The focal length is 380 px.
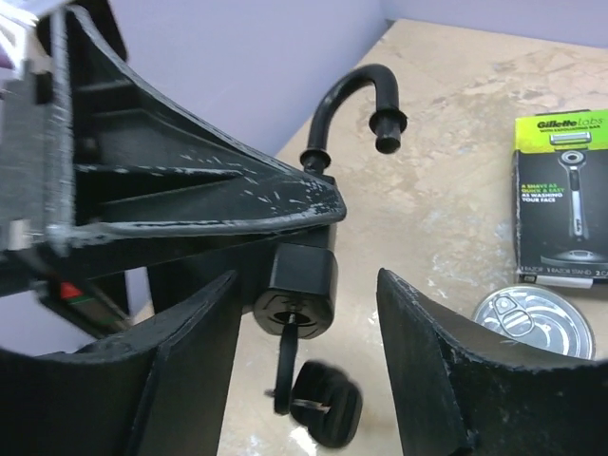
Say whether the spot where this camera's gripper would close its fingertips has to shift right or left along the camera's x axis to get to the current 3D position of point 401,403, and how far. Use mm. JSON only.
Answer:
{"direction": "right", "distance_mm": 27}

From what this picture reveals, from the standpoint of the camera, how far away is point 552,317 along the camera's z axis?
25.2 centimetres

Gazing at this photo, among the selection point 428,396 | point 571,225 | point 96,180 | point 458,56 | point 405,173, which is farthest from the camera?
point 458,56

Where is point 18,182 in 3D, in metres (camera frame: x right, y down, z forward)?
(-0.081, -0.014, 0.101)

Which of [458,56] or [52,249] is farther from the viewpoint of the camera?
[458,56]

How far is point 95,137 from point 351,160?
43.1 centimetres

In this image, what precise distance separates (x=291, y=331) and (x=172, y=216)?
5.5 centimetres

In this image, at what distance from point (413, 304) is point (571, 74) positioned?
51.2cm

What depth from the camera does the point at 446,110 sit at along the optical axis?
50.6cm

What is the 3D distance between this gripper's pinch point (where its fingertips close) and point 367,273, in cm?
29.5

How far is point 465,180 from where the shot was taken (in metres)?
0.445

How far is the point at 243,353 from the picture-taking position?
0.444 m

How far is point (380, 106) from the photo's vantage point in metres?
0.129

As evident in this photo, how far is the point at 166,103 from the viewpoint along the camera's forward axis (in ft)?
0.411

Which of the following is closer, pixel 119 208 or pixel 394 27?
pixel 119 208

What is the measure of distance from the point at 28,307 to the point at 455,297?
51.3cm

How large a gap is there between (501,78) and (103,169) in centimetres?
53.8

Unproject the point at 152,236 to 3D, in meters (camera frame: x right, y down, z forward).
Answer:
(-0.042, 0.001, 0.097)

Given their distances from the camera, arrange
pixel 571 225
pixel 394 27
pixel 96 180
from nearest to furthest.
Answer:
1. pixel 96 180
2. pixel 571 225
3. pixel 394 27

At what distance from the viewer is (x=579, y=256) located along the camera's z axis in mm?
314

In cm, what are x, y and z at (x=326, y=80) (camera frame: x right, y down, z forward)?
(2.5, -26.0, 63.0)

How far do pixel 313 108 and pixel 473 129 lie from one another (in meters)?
0.271

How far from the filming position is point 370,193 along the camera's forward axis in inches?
19.14

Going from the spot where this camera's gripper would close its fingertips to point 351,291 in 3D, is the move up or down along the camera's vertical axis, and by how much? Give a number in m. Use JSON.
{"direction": "down", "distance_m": 0.048}

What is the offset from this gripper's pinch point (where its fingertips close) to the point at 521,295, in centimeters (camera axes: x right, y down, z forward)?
(15.2, 2.7, 11.7)

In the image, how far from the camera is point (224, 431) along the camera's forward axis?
40.7 centimetres
